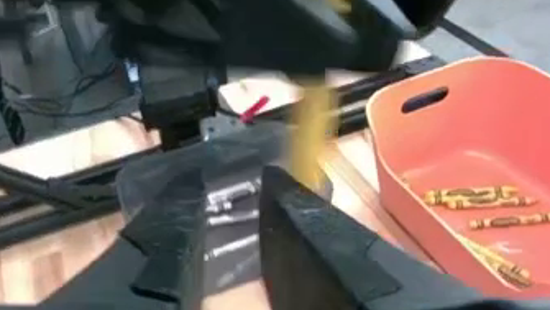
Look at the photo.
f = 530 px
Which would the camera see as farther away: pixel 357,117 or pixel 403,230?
pixel 357,117
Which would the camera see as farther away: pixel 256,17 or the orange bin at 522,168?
the orange bin at 522,168
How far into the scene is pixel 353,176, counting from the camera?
64.7 cm
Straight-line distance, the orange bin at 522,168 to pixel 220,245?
33.4 cm
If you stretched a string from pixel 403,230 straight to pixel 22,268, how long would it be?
40.8 cm
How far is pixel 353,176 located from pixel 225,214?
15.8 cm
